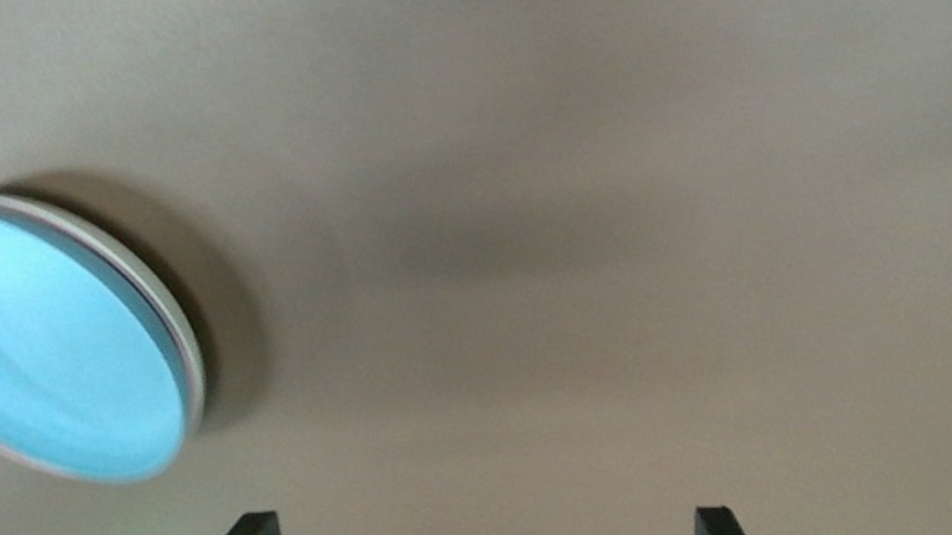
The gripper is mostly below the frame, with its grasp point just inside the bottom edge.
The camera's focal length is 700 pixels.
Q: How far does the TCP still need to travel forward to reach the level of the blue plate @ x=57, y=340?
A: 22.3cm
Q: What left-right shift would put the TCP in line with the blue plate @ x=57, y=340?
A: left: 25.4cm
